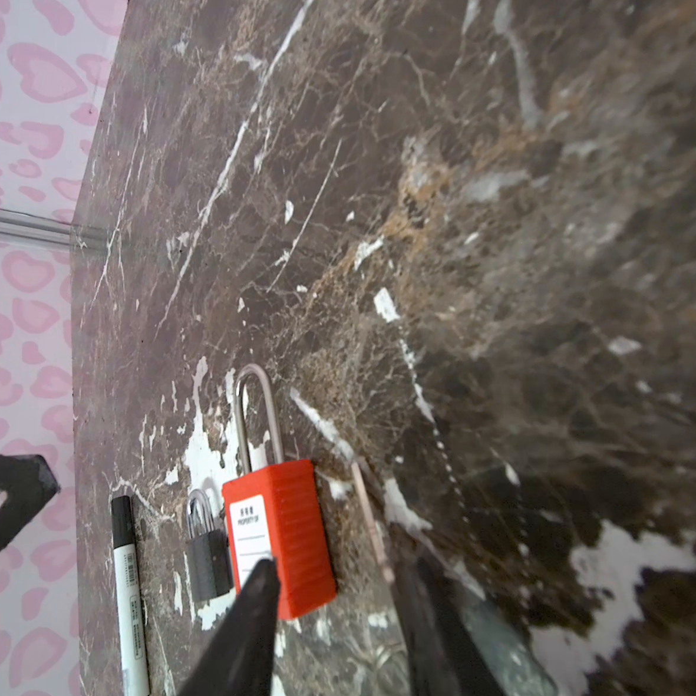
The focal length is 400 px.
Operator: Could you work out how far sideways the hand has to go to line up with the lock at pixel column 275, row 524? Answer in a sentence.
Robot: To be in line with the lock at pixel column 275, row 524, the fingertips should slide 0.019 m to the left.
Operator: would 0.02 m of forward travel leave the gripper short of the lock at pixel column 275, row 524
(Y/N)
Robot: Y.
